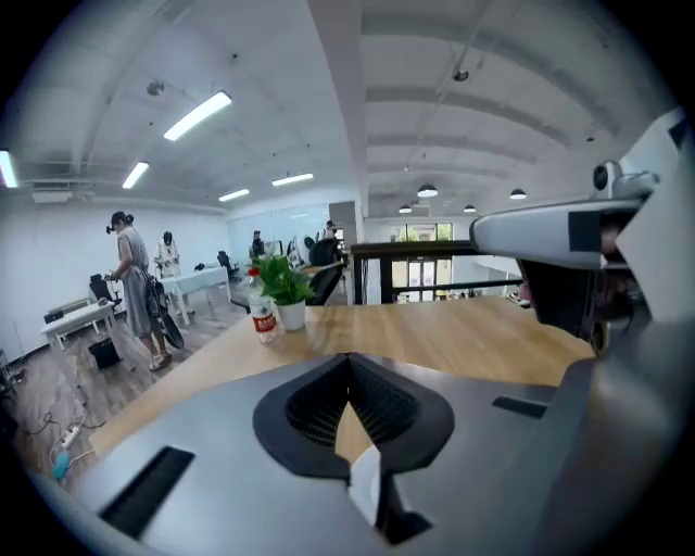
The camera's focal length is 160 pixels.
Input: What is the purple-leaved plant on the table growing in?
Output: Its leaves are green; it's in a white pot.
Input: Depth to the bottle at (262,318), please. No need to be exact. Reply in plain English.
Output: Relative to the camera, the bottle at (262,318) sits at a depth of 44cm.
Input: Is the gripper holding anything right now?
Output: No, the gripper doesn't appear to be holding any object.
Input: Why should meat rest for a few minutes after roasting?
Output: Resting helps the meat keep more of its juices when it is cut.
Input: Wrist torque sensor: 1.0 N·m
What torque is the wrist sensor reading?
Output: 1.0 N·m
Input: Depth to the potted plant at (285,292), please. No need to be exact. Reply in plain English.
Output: From where the picture was taken, the potted plant at (285,292) is about 49cm away.
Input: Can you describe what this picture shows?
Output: A wide-angle view from a gripper over a wooden table in a bright, white-walled room, with people and desks in the background.
